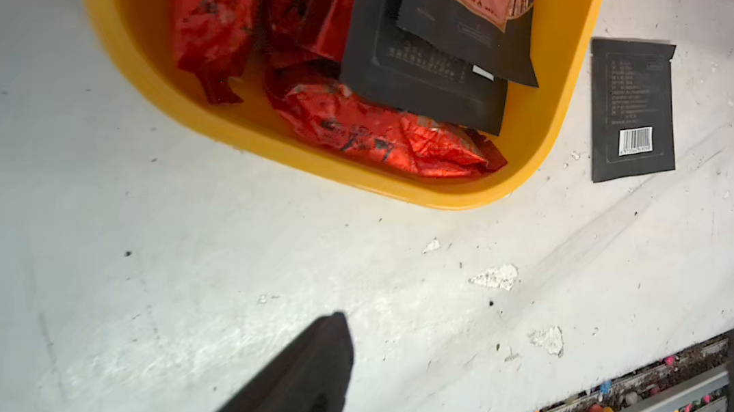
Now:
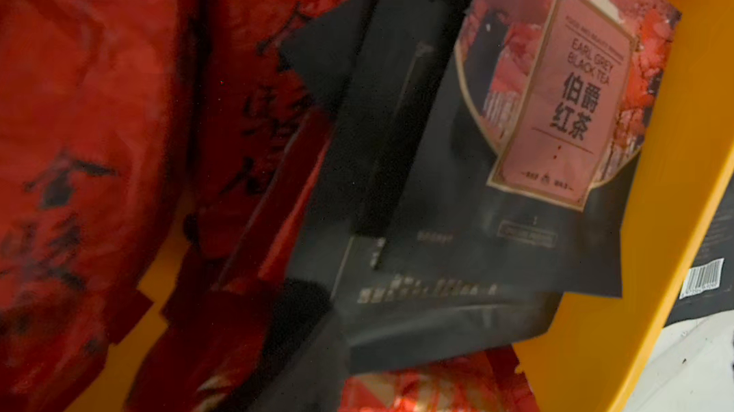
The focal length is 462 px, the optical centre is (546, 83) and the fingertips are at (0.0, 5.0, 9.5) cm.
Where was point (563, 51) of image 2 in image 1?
out of view
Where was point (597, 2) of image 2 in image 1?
out of view
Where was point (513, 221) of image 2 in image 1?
[465, 24]
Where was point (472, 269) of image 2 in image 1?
[447, 46]
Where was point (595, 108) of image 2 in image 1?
out of view
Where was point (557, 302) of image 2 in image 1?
[505, 93]
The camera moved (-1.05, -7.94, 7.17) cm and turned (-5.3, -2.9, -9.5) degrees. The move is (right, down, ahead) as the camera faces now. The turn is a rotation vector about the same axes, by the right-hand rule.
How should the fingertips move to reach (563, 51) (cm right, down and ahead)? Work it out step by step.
In image 1: out of view, so can't triangulate
Depth ≈ 11.8 cm
Right of the camera = (x - centre x) × depth / focal length = (563 - 546) × 11.8 / 462 = 0.4 cm
Down from the camera = (y - centre y) × depth / focal length = (51 - 83) × 11.8 / 462 = -0.8 cm
Offset = (right, down, depth) - fingertips = (0.4, -0.8, 11.8) - (0.0, 5.0, 9.5) = (0.4, -5.8, 2.3) cm
Between the fingers? no
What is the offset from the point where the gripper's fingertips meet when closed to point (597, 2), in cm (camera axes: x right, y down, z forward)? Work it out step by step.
In image 1: out of view, so can't triangulate
Depth ≈ 12.7 cm
Right of the camera = (x - centre x) × depth / focal length = (597 - 546) × 12.7 / 462 = 1.4 cm
Down from the camera = (y - centre y) × depth / focal length = (2 - 83) × 12.7 / 462 = -2.2 cm
Offset = (right, down, depth) - fingertips = (1.4, -2.2, 12.7) - (0.0, 5.0, 9.5) = (1.4, -7.2, 3.2) cm
Between the fingers? no
